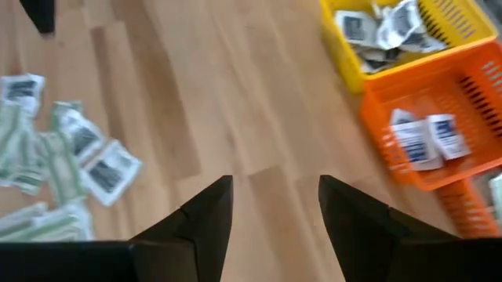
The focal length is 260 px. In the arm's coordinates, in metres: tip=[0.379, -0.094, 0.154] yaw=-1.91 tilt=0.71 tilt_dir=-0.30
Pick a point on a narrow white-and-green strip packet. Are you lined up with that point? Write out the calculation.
Narrow white-and-green strip packet: pixel (65, 179)
Where the gripper would land if lowered vertically: (270, 212)
Offset right in the image ≈ -0.217 m
Offset up in the image ≈ 0.032 m
Image right, in the arm's axes = (cos(yaw), sin(yaw)) = (cos(-1.91), sin(-1.91)) = (-0.333, -0.943)
Image up, in the arm's axes = (-sin(yaw), cos(yaw)) = (0.943, -0.333)
Move = offset right × image right + offset up × image up = -0.217 × (-0.333, -0.943) + 0.032 × (0.943, -0.333) = (0.102, 0.194) m
Target = tip + move = (0.379, -0.094) + (0.102, 0.194) = (0.481, 0.100) m
Distance to move = √(0.102² + 0.194²) = 0.219 m
Lined up (within 0.02 m)? 0.219 ≥ 0.02, so no
